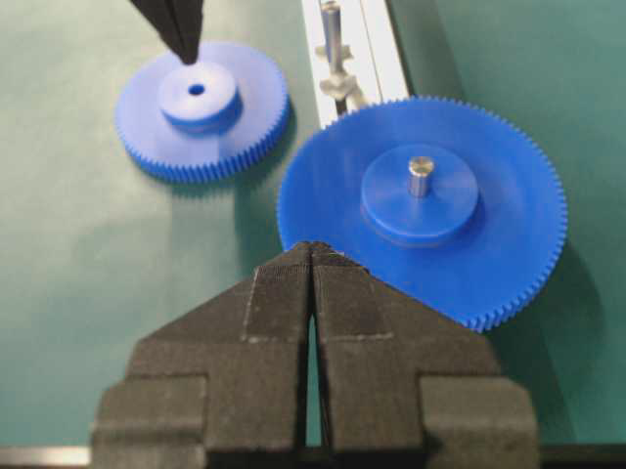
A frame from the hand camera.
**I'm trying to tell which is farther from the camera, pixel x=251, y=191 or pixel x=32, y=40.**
pixel x=32, y=40

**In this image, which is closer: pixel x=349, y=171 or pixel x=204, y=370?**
pixel x=204, y=370

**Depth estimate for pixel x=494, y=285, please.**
11.7 inches

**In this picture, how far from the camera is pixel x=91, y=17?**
20.1 inches

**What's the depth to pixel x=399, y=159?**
13.0 inches

